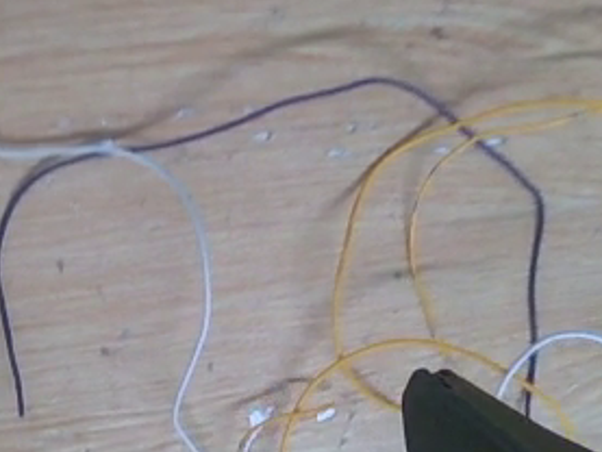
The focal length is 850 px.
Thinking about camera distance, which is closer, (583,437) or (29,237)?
(29,237)

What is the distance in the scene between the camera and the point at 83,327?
281 millimetres

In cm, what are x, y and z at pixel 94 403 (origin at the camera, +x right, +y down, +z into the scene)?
(-7.2, 6.2, 28.7)

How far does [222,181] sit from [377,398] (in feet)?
0.321

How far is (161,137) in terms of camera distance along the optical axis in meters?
0.277

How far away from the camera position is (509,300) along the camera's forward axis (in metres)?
0.316

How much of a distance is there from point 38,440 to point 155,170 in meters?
0.103

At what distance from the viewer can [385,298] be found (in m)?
0.305

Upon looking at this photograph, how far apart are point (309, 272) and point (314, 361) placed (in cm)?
3.3

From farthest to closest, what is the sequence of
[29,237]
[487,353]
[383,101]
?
[487,353], [383,101], [29,237]

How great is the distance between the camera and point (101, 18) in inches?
10.47

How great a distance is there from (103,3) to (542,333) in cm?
19.3

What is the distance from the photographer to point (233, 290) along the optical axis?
292 mm

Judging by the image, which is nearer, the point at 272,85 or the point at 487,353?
the point at 272,85

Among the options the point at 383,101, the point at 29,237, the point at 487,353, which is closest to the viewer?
the point at 29,237

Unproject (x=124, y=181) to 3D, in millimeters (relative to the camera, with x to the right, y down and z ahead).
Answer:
(-58, -15, 276)

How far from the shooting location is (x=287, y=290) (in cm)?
29.6

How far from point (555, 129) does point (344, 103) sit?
7.5 centimetres

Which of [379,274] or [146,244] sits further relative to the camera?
[379,274]

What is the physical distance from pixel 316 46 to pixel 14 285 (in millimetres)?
126

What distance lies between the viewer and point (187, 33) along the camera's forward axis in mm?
273

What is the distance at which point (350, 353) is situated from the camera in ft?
1.004

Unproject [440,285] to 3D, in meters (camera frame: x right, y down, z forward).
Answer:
(0.048, 0.021, 0.309)
